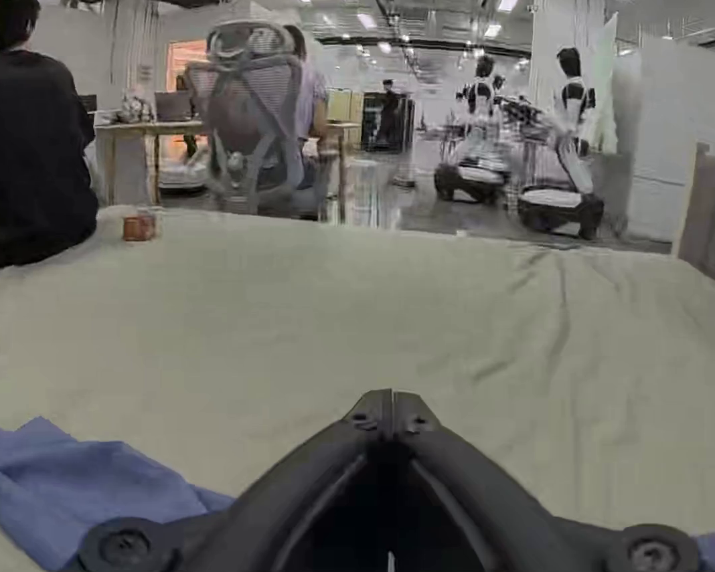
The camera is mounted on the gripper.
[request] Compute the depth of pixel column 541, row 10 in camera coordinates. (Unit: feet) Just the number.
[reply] 12.6
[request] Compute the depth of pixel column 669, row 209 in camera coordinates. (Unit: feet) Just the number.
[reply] 7.3
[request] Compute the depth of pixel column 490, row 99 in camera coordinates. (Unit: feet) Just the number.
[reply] 9.5
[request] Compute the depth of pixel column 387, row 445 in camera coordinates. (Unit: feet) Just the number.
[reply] 0.3
